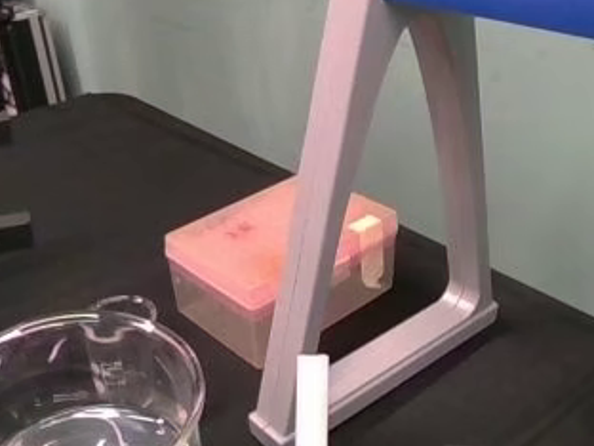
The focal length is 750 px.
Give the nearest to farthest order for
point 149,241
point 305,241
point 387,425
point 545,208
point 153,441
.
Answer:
point 153,441 < point 305,241 < point 387,425 < point 149,241 < point 545,208

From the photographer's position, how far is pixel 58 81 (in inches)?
64.10

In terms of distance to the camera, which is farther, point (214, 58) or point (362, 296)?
point (214, 58)

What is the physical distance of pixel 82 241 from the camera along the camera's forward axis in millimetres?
542

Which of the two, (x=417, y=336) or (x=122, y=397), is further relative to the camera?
(x=417, y=336)

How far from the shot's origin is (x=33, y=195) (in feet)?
2.004

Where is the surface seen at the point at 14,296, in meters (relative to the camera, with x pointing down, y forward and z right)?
(0.048, 0.484, -0.187)

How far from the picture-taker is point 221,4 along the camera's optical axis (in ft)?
3.605

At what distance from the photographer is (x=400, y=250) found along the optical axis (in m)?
0.510

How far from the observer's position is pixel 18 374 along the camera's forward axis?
0.263 metres

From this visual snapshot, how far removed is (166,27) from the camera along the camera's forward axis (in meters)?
1.256

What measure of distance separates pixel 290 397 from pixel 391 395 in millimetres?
73

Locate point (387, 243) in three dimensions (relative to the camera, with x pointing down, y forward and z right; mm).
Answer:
(12, 451, 53)

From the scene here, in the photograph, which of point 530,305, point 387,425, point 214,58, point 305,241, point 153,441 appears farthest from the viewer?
point 214,58

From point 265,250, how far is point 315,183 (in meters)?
0.117

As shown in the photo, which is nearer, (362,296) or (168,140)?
(362,296)

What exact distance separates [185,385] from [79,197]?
389 mm

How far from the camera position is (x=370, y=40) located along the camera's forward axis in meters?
0.291

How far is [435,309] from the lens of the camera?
0.427 m

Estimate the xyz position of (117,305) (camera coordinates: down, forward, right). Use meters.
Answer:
(0.053, 0.471, -0.115)

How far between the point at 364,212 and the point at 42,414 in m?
0.235

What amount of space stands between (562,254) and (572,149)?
0.120 metres

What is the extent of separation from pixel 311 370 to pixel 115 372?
0.131 metres
